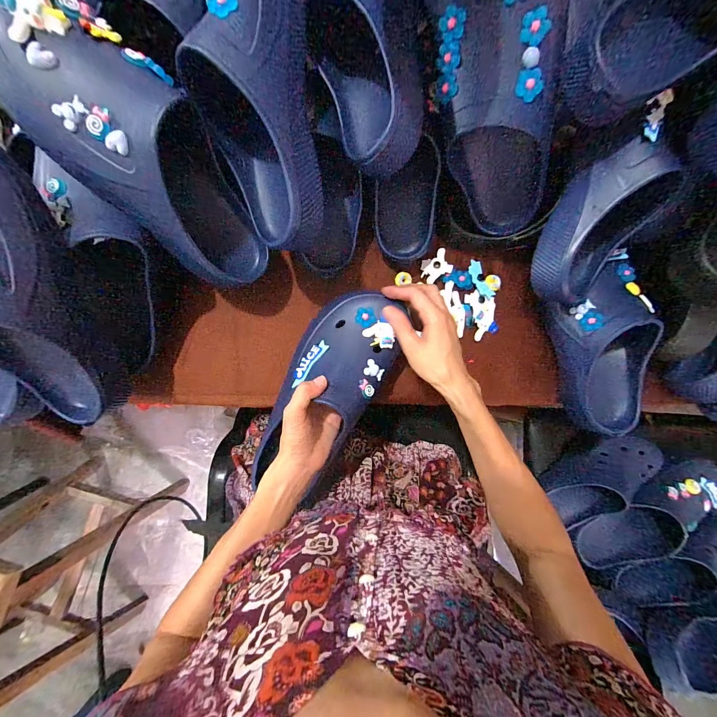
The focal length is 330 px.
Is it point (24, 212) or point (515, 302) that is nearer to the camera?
point (24, 212)

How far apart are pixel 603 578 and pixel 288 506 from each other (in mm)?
611

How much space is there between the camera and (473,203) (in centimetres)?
43.6

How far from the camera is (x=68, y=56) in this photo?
10.88 inches

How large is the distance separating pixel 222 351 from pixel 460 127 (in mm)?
392

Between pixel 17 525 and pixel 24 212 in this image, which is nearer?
pixel 24 212

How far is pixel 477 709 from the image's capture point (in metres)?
0.183

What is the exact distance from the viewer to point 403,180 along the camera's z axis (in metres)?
0.408

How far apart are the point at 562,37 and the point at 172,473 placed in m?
1.300

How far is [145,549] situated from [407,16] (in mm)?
1433

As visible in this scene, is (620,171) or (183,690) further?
(620,171)

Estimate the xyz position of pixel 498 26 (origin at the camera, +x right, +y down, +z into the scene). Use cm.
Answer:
(12.7, -30.0, 29.6)

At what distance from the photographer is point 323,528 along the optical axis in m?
0.323

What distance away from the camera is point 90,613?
3.078ft

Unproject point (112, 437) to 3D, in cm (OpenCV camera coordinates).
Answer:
(-82.7, 26.6, 109.8)

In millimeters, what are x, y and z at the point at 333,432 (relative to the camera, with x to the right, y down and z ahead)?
(-30, 90, 397)

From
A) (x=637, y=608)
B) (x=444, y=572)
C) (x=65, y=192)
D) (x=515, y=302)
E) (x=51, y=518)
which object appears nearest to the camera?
(x=444, y=572)

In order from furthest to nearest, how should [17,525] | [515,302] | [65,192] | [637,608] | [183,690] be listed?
[17,525]
[637,608]
[515,302]
[65,192]
[183,690]

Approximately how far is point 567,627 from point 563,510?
0.436m

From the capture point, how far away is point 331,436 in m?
0.393

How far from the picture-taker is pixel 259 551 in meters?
0.329

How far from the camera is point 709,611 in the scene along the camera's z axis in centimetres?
53.0

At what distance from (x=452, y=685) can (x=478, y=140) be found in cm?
50.1
